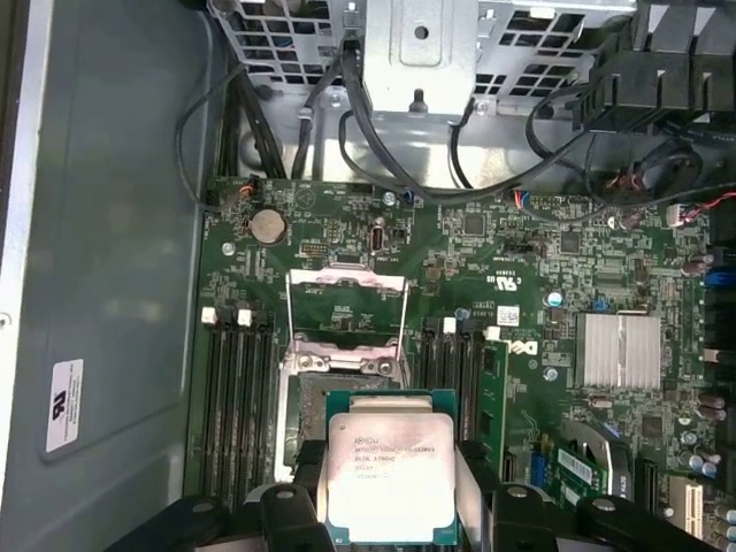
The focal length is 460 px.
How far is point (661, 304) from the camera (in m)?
0.269
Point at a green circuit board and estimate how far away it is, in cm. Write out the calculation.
Position in the image: (484, 267)
Endpoints: (194, 336), (700, 336)
Size in pixels = 700 − 194 = 506 px
Physical size ≈ 29.9 cm
Depth = focal length × physical size ÷ size in pixels = 460 × 29.9 ÷ 506 = 27.2 cm
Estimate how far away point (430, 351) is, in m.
0.266
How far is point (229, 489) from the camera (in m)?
0.263
